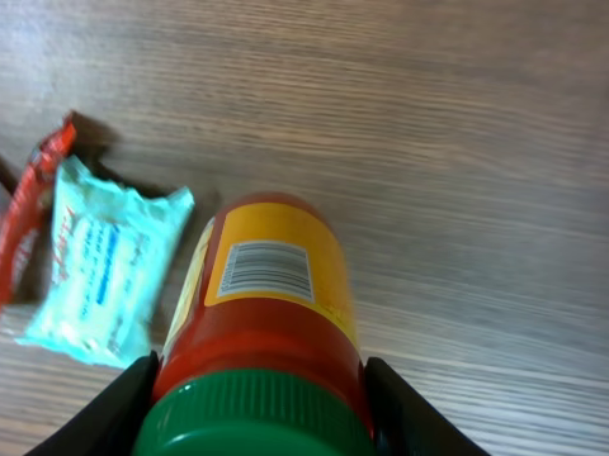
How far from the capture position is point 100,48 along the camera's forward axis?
0.721 feet

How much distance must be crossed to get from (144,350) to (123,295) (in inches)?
1.86

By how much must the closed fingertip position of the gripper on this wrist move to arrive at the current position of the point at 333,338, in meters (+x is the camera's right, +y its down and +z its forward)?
(0.016, -0.012, -0.010)

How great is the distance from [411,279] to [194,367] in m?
0.204

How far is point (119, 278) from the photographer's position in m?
0.220

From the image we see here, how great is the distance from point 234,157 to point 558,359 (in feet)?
0.779

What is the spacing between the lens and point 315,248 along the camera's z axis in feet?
0.365

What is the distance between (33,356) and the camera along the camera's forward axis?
0.271 meters

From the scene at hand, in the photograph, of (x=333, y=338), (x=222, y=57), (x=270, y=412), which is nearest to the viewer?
(x=270, y=412)

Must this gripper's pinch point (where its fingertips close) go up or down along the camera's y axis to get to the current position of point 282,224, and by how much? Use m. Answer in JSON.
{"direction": "up", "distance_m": 0.035}

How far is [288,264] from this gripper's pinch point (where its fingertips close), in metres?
0.027

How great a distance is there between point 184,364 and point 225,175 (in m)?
0.176

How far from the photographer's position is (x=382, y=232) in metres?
0.250

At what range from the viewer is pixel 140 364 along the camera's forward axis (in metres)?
0.083

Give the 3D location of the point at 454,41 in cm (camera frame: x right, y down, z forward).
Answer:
(7.8, -9.8, 22.3)

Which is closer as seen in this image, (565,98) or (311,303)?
(311,303)

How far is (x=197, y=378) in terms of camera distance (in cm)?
6.8

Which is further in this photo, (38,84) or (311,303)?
(38,84)

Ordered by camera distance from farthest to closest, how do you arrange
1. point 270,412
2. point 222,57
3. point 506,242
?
point 506,242 > point 222,57 > point 270,412

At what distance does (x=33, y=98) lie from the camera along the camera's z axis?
0.226 meters

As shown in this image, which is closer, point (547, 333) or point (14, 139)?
point (14, 139)

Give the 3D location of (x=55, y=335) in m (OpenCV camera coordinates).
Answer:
(-0.144, 0.062, 0.224)

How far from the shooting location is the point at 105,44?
21.9cm

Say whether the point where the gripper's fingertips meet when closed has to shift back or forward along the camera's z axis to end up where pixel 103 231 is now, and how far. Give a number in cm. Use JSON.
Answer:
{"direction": "forward", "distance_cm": 11.6}

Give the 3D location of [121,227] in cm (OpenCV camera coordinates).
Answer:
(-9.8, 0.0, 21.1)

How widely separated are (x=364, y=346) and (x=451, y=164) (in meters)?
0.125
